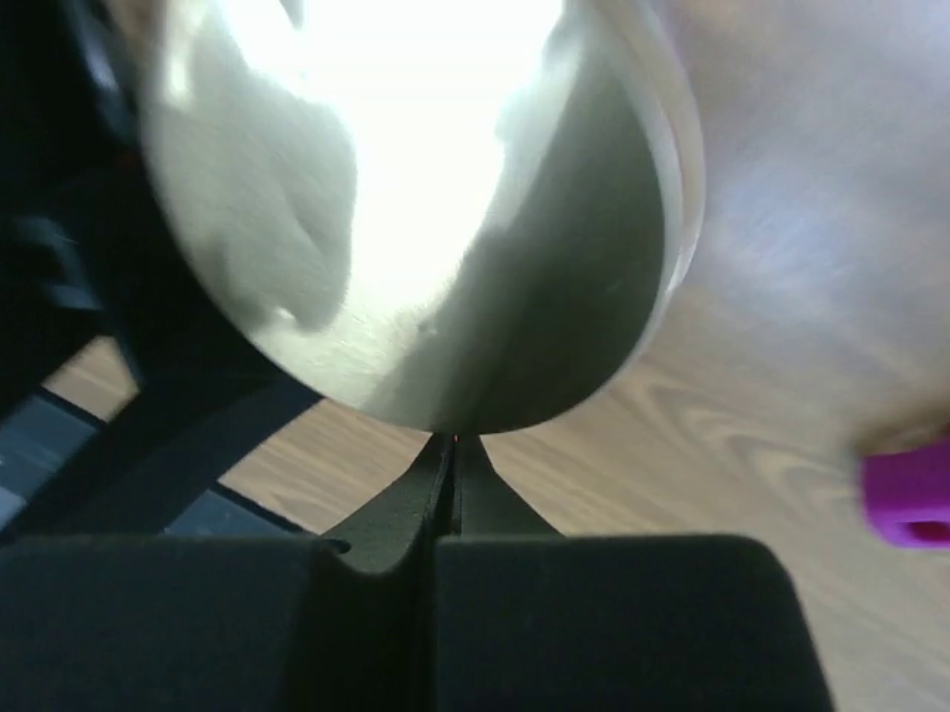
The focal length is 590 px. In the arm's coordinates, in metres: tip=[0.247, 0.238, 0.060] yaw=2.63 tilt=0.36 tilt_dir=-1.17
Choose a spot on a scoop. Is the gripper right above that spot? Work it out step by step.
Scoop: pixel (437, 200)
Going straight down, the gripper lands at: (497, 341)
Error right in the picture ≈ 0.009 m (as if seen from straight overhead; perspective puts the point's pixel left of the landing spot)
Error up in the picture ≈ 0.075 m
Picture right, in the arm's axes = (cos(yaw), sin(yaw)) = (cos(2.63), sin(2.63)) = (-0.872, 0.490)
Picture up, in the arm's axes = (-sin(yaw), cos(yaw)) = (-0.490, -0.872)
Move = error right × picture right + error up × picture up = 0.009 × (-0.872, 0.490) + 0.075 × (-0.490, -0.872) = (-0.045, -0.061) m
New position = tip + move = (0.247, 0.238) + (-0.045, -0.061) = (0.202, 0.177) m
Distance to move = √((-0.045)² + (-0.061)²) = 0.076 m
Lined up (within 0.02 m)? 0.076 ≥ 0.02, so no
